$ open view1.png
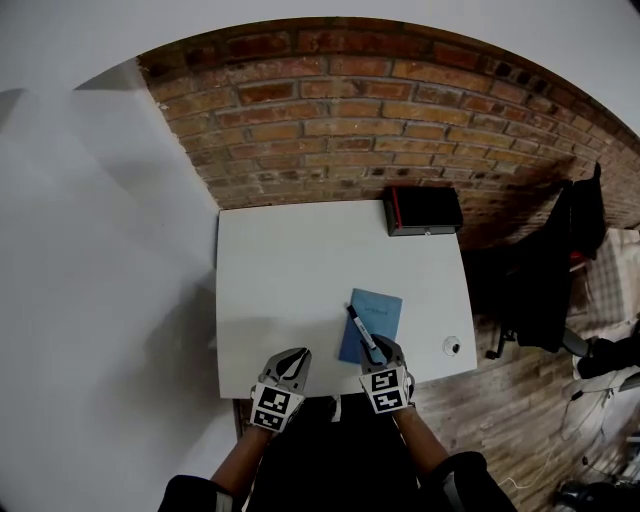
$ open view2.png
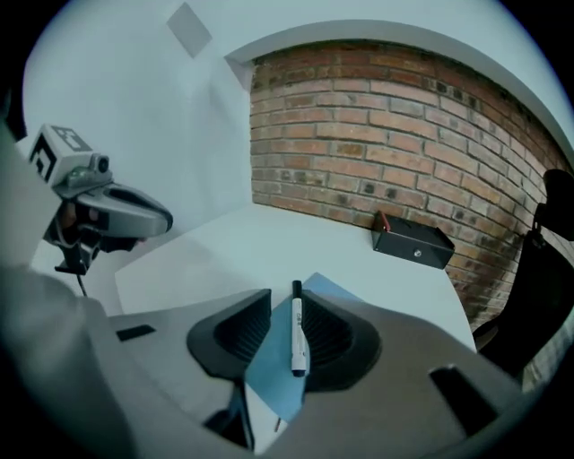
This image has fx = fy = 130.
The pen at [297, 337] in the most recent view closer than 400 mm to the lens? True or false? true
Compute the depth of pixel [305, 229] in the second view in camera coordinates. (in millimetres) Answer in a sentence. Pixel [305, 229] in the second view has a depth from the camera of 445 mm.
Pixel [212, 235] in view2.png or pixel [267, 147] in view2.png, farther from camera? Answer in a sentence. As for pixel [212, 235] in view2.png and pixel [267, 147] in view2.png, the farther away is pixel [267, 147] in view2.png.
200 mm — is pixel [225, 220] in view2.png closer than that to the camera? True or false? false
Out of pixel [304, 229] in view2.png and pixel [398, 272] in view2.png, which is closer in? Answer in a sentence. Out of pixel [304, 229] in view2.png and pixel [398, 272] in view2.png, closest to the camera is pixel [398, 272] in view2.png.
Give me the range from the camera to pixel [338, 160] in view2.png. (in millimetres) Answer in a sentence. Pixel [338, 160] in view2.png appears at a camera distance of 427 mm.
